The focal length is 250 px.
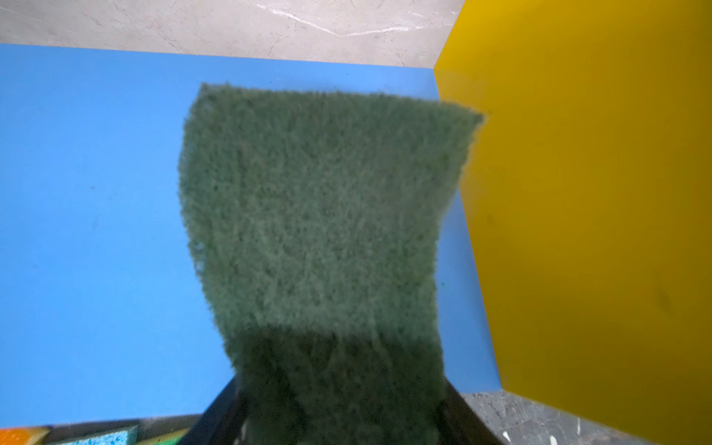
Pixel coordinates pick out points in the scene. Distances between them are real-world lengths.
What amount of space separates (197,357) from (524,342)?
0.480ft

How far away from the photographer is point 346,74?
0.593ft

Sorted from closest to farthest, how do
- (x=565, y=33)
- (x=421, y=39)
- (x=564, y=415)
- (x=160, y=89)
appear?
(x=565, y=33) < (x=160, y=89) < (x=564, y=415) < (x=421, y=39)

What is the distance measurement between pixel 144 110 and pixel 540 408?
0.417 m

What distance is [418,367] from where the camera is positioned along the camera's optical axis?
0.224 ft

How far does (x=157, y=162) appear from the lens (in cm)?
14.5

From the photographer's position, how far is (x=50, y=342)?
11.2 centimetres

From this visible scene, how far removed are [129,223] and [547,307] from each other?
0.651 ft

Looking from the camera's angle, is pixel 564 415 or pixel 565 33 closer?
pixel 565 33

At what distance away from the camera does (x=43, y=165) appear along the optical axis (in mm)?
138

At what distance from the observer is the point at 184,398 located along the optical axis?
4.32 inches

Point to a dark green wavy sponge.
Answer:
(320, 211)

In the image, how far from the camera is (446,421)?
6.4 centimetres

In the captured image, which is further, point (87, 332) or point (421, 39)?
point (421, 39)

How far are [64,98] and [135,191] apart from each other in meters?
0.081

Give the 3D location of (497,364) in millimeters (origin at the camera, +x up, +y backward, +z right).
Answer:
(-66, -124, 78)

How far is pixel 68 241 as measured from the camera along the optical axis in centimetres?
12.6

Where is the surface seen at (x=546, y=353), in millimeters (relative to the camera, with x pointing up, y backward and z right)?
(-48, -98, 81)
